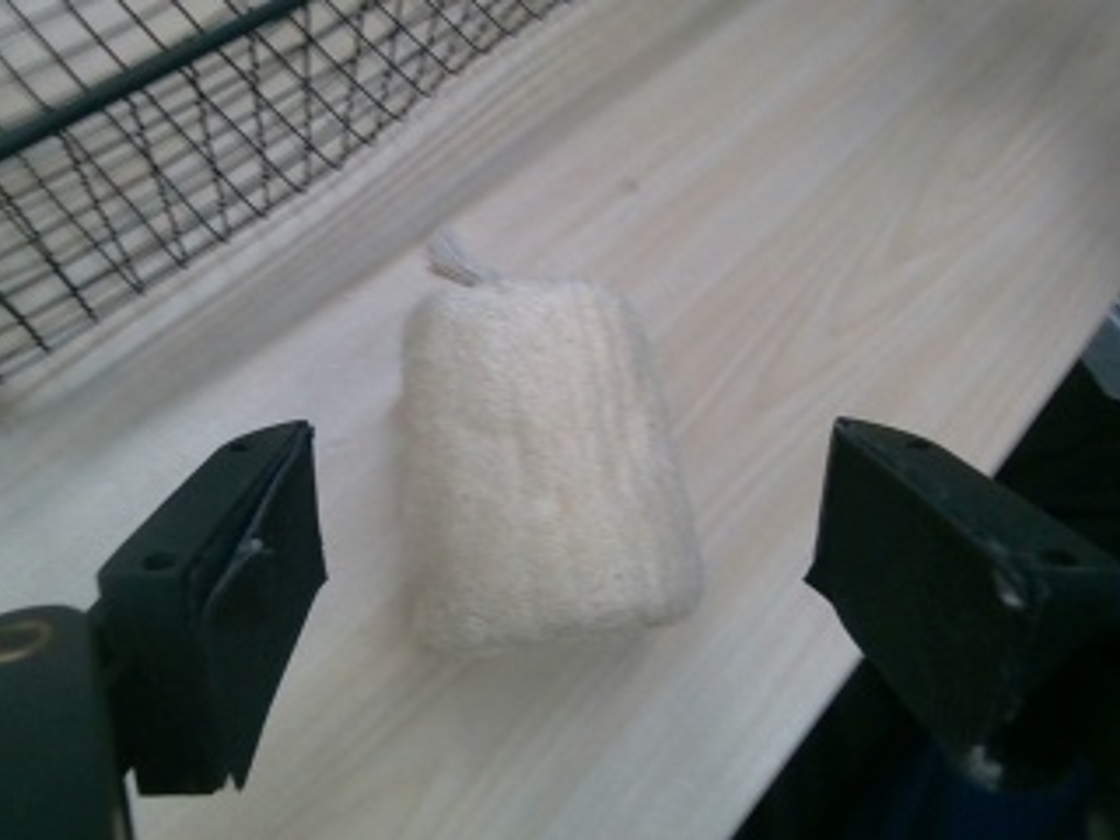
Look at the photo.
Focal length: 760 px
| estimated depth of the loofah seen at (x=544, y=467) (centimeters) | 15.3 |
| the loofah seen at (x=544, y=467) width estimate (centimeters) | 6.0 |
